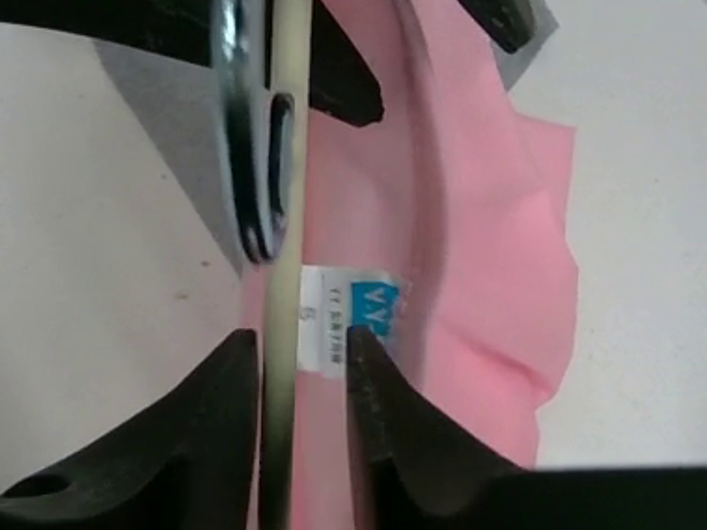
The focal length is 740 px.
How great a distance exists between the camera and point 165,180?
19.95 inches

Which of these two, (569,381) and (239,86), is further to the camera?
(569,381)

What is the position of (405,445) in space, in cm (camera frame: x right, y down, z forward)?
(0.6, 2.1, 8.7)

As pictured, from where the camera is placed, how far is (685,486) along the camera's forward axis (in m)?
0.034

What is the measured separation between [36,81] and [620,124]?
44.3 centimetres

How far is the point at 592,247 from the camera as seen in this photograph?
54.5 centimetres

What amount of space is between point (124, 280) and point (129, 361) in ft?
0.175

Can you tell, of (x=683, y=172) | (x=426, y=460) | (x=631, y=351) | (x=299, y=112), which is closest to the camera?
(x=426, y=460)

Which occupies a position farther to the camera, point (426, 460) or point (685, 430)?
point (685, 430)

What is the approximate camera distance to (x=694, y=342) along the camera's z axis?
0.533 metres

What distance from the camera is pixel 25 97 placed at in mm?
509

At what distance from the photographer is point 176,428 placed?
9.2 centimetres

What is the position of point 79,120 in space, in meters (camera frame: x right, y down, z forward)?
(-0.194, -0.102, 0.510)

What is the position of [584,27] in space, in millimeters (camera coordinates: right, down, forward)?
(191, -198, 612)

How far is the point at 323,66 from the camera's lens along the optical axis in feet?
0.479

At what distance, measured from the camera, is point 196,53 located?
129 millimetres

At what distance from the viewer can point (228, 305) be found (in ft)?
1.596

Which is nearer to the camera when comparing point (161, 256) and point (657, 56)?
point (161, 256)

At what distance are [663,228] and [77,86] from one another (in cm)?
44.4

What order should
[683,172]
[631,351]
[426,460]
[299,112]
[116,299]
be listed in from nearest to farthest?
[426,460]
[299,112]
[116,299]
[631,351]
[683,172]

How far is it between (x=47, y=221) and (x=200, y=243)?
102 mm

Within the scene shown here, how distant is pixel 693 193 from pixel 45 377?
48.6 cm
